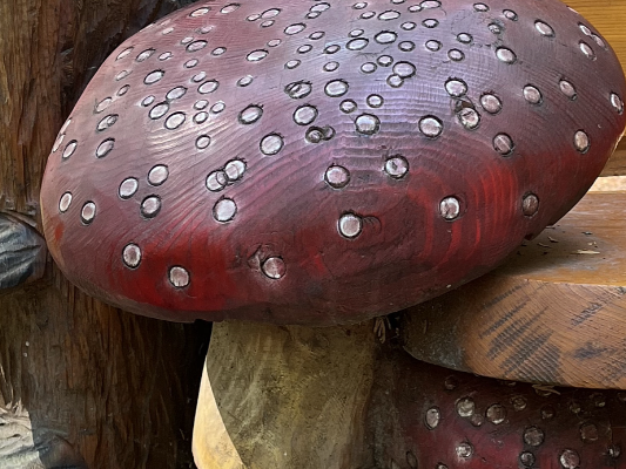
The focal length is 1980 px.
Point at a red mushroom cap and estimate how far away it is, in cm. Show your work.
Location: (329, 145)
Endpoints: (46, 213), (623, 79)
Span in the image = √((623 − 46)² + (213 − 79)²) = 592 px
Actual span ≈ 36.0 cm
Distance = focal length × actual span ÷ span in the image = 1980 × 36.0 ÷ 592 = 120.4 cm
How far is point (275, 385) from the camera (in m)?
1.356
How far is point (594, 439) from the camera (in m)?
1.305
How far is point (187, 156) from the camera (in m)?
1.202
